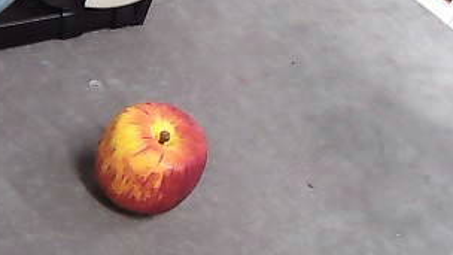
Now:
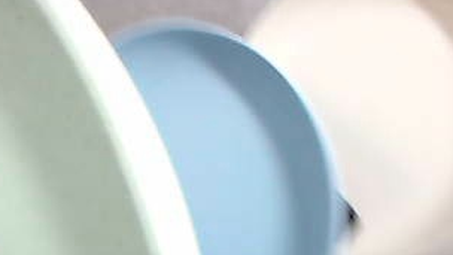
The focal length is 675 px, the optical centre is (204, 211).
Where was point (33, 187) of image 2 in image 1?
out of view
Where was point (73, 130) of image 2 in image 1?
out of view
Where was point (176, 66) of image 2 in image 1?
out of view
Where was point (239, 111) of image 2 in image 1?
out of view
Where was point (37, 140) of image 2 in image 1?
out of view
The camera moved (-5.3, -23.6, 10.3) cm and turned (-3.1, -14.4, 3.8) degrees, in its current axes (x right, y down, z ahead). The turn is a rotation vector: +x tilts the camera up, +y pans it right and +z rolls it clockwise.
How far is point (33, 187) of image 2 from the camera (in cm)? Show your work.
In image 1: out of view, so can't triangulate
Estimated depth ≈ 16.5 cm
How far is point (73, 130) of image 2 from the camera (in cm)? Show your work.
In image 1: out of view, so can't triangulate
Estimated depth ≈ 14.9 cm
